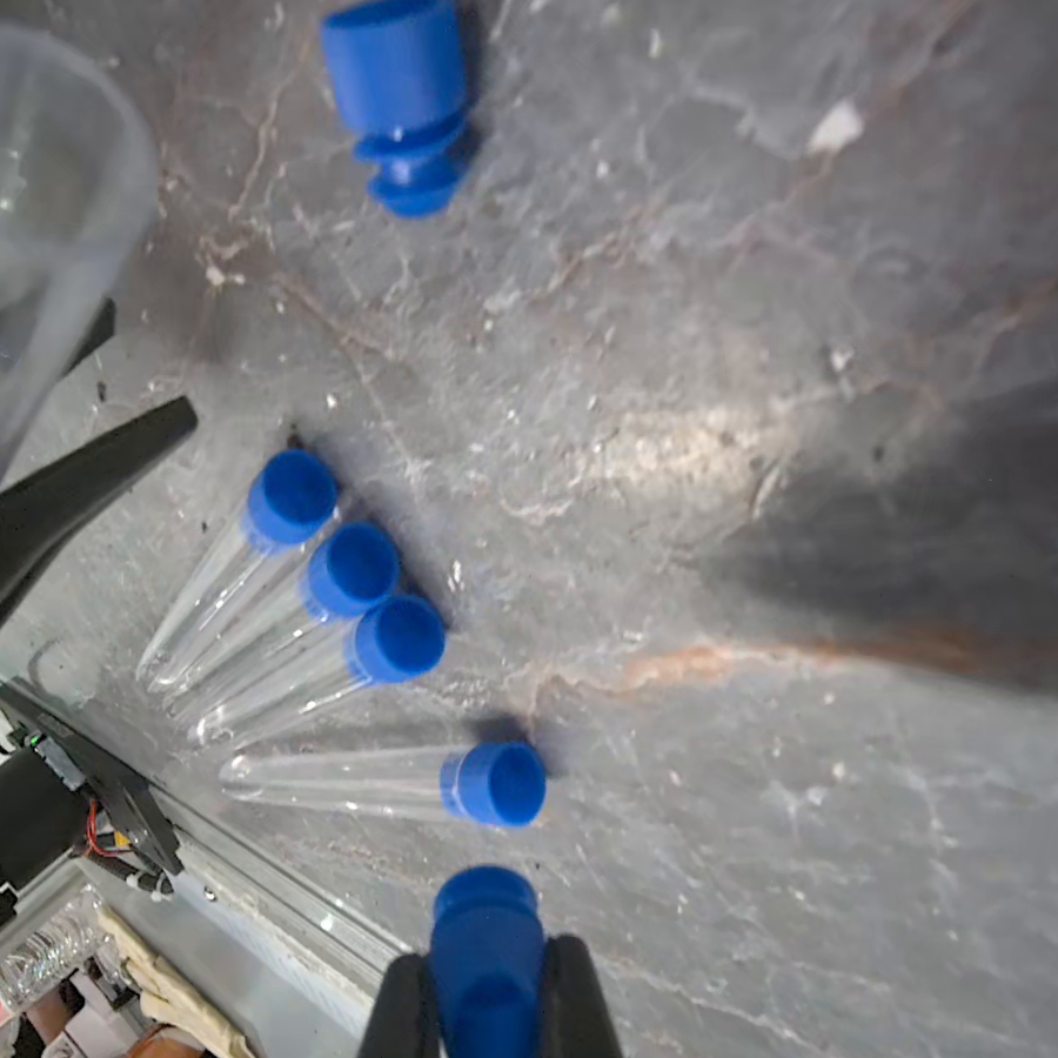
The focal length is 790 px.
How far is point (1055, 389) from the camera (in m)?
0.074
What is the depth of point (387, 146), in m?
0.093
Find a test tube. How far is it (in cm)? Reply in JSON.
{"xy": [397, 782], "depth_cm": 21.0}
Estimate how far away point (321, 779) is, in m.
0.245
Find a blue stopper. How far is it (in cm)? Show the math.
Position in the image: (390, 42)
Edges: (341, 117), (468, 95)
Span in pixels = √((468 - 341)² + (117 - 95)²) = 129 px
True span ≈ 1.5 cm
Distance from the camera = focal length · true span / span in pixels = 790 · 1.5 / 129 = 9.2 cm
